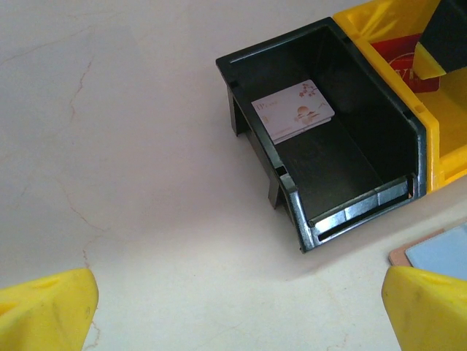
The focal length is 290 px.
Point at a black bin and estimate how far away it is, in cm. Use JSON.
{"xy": [354, 167], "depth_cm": 28.8}
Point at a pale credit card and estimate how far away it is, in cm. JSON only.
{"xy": [299, 107], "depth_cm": 31.1}
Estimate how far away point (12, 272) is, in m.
0.27
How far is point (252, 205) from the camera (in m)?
0.28
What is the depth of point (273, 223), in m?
0.28
